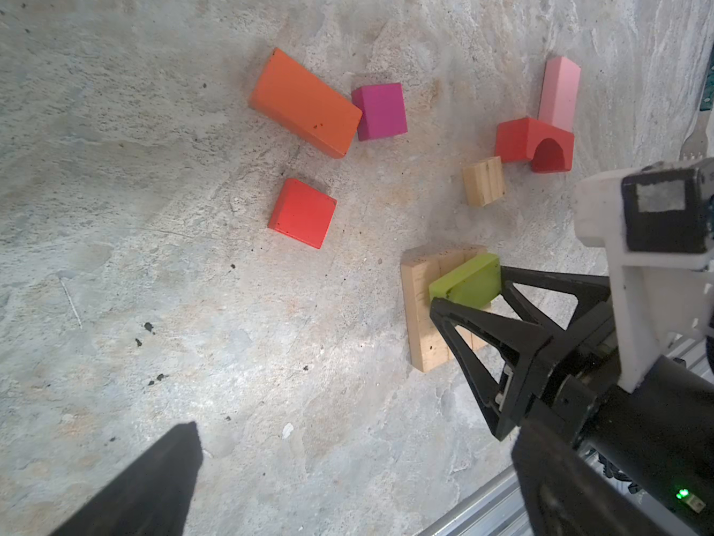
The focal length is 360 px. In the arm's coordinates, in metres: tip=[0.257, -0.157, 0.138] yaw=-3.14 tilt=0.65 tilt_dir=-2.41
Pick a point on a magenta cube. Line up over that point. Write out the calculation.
Magenta cube: pixel (377, 99)
Spot straight below the gripper: (241, 319)
Offset right in the image ≈ 0.079 m
Offset up in the image ≈ 0.124 m
Image right, in the arm's axes = (cos(yaw), sin(yaw)) = (cos(-3.14), sin(-3.14)) = (-1.000, -0.002)
Image up, in the arm's axes = (-sin(yaw), cos(yaw)) = (0.002, -1.000)
Move = offset right · image right + offset up · image up = 0.079 · (-1.000, -0.002) + 0.124 · (0.002, -1.000) = (-0.079, -0.124) m
Target = tip + move = (0.257, -0.157) + (-0.079, -0.124) = (0.178, -0.281) m
Length of the move = √((-0.079)² + (-0.124)²) = 0.147 m
Already lined up (within 0.02 m)? 0.147 ≥ 0.02, so no
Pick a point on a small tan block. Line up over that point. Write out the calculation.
Small tan block: pixel (481, 175)
Spot straight below the gripper: (241, 319)
Offset right in the image ≈ 0.174 m
Offset up in the image ≈ 0.085 m
Image right, in the arm's axes = (cos(yaw), sin(yaw)) = (cos(-3.14), sin(-3.14)) = (-1.000, -0.002)
Image up, in the arm's axes = (-sin(yaw), cos(yaw)) = (0.002, -1.000)
Move = offset right · image right + offset up · image up = 0.174 · (-1.000, -0.002) + 0.085 · (0.002, -1.000) = (-0.174, -0.085) m
Target = tip + move = (0.257, -0.157) + (-0.174, -0.085) = (0.083, -0.242) m
Length of the move = √((-0.174)² + (-0.085)²) = 0.194 m
Already lined up (within 0.02 m)? 0.194 ≥ 0.02, so no
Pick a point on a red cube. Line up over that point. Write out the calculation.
Red cube: pixel (302, 213)
Spot straight below the gripper: (241, 319)
Offset right in the image ≈ 0.030 m
Offset up in the image ≈ 0.058 m
Image right, in the arm's axes = (cos(yaw), sin(yaw)) = (cos(-3.14), sin(-3.14)) = (-1.000, -0.002)
Image up, in the arm's axes = (-sin(yaw), cos(yaw)) = (0.002, -1.000)
Move = offset right · image right + offset up · image up = 0.030 · (-1.000, -0.002) + 0.058 · (0.002, -1.000) = (-0.030, -0.058) m
Target = tip + move = (0.257, -0.157) + (-0.030, -0.058) = (0.227, -0.215) m
Length of the move = √((-0.030)² + (-0.058)²) = 0.065 m
Already lined up (within 0.02 m)? 0.065 ≥ 0.02, so no
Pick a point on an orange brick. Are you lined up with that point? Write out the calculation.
Orange brick: pixel (292, 97)
Spot straight below the gripper: (241, 319)
Offset right in the image ≈ 0.024 m
Offset up in the image ≈ 0.117 m
Image right, in the arm's axes = (cos(yaw), sin(yaw)) = (cos(-3.14), sin(-3.14)) = (-1.000, -0.002)
Image up, in the arm's axes = (-sin(yaw), cos(yaw)) = (0.002, -1.000)
Move = offset right · image right + offset up · image up = 0.024 · (-1.000, -0.002) + 0.117 · (0.002, -1.000) = (-0.024, -0.117) m
Target = tip + move = (0.257, -0.157) + (-0.024, -0.117) = (0.233, -0.274) m
Length of the move = √((-0.024)² + (-0.117)²) = 0.119 m
Lined up (within 0.02 m)? 0.119 ≥ 0.02, so no
